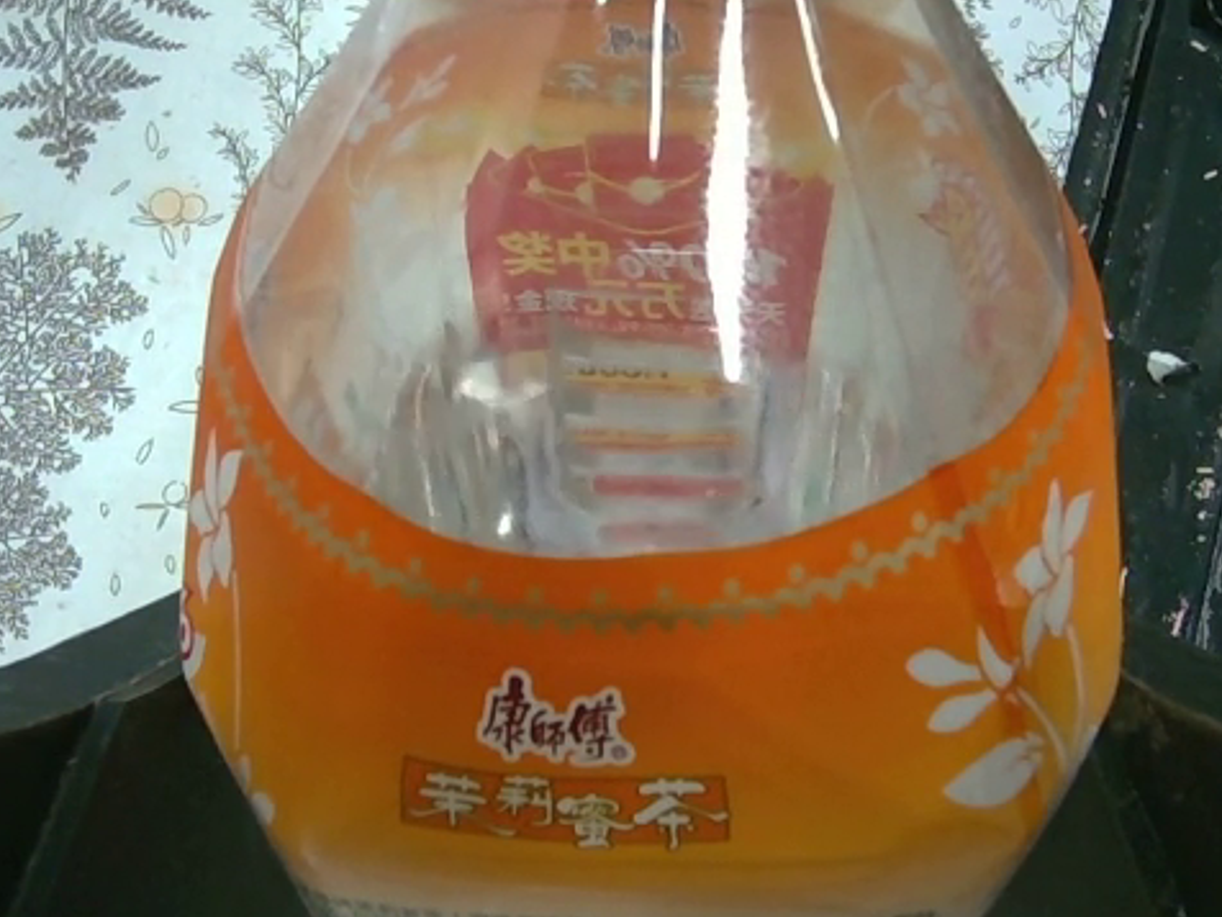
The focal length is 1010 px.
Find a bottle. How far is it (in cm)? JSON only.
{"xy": [653, 625], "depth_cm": 6.0}
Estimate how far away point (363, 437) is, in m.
0.064
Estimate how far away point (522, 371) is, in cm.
6.3
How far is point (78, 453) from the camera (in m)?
0.286
